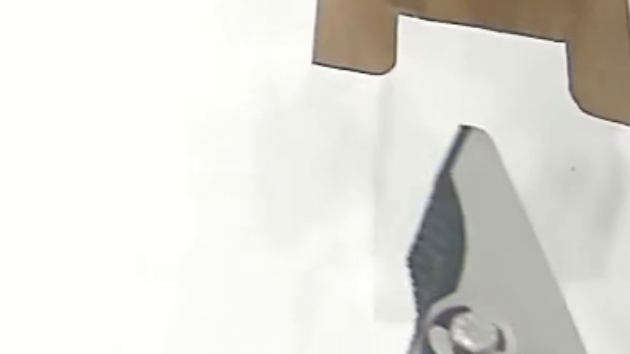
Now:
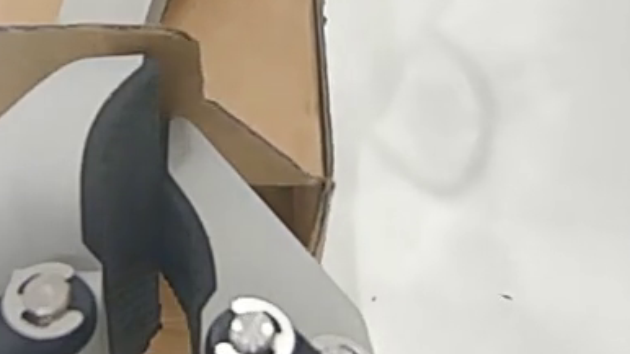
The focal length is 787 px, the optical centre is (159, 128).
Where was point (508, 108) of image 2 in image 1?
out of view
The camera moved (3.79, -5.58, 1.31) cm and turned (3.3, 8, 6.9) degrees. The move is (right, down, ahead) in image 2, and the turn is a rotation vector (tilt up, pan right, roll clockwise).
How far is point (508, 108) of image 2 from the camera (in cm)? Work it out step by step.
Same point in image 1: out of view, so can't triangulate
Depth ≈ 36.6 cm
